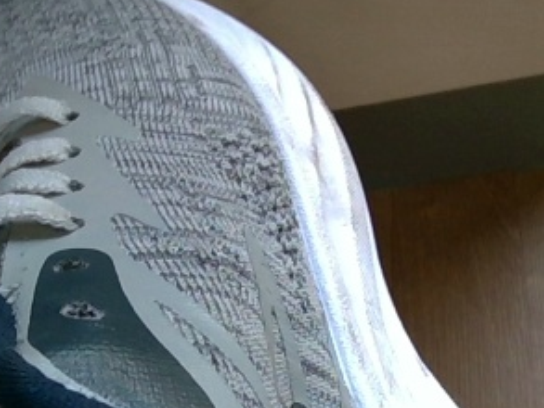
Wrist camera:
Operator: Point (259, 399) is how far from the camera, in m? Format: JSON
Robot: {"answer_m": 0.090}
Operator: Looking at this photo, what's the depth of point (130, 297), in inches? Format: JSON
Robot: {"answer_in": 4.0}
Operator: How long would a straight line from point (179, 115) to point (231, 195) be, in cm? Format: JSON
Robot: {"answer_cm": 2.7}
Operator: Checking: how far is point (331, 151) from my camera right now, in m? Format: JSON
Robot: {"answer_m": 0.171}
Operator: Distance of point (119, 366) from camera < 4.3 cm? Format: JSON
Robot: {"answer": false}
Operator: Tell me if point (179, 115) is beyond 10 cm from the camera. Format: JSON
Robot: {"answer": true}
